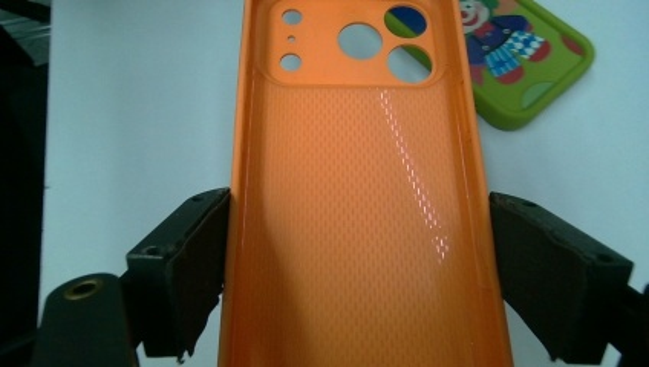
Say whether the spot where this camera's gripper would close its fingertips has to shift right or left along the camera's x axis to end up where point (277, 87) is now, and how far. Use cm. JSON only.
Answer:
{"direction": "left", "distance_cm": 2.3}

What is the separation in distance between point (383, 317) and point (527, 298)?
0.105ft

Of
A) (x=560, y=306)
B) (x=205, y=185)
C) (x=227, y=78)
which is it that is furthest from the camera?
(x=227, y=78)

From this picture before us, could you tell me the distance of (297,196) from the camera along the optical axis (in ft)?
0.297

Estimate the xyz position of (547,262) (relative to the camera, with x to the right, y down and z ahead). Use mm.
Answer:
(44, 16, 65)

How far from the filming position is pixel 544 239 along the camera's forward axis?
0.066 metres

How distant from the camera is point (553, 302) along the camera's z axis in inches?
2.50

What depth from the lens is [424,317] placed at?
3.23 inches

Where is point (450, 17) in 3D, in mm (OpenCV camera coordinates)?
(40, -52, 104)

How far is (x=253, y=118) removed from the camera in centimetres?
9.7

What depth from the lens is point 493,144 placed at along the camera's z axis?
18.5 cm

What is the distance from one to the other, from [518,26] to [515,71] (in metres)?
0.032

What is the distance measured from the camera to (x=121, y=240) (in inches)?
6.91

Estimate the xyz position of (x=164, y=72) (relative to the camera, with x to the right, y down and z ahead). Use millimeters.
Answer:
(-100, -70, 208)

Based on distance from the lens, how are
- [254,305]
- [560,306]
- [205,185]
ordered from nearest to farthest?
[560,306]
[254,305]
[205,185]

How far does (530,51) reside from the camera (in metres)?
0.190

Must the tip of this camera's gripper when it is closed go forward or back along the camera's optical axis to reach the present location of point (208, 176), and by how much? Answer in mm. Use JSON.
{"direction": "forward", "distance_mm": 72}

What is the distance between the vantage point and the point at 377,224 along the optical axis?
8.9cm

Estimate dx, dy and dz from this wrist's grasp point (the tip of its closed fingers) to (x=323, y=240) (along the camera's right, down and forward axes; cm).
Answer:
(-0.9, 0.9, -2.5)

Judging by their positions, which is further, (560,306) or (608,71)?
(608,71)

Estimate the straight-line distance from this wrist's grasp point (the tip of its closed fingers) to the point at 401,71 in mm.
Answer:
123

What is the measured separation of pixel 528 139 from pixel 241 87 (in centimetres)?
16.6

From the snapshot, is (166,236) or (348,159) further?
(348,159)

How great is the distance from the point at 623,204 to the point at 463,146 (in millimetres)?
141

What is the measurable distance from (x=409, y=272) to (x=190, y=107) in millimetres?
168

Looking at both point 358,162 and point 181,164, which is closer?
point 358,162

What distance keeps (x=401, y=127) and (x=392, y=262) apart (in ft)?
0.128
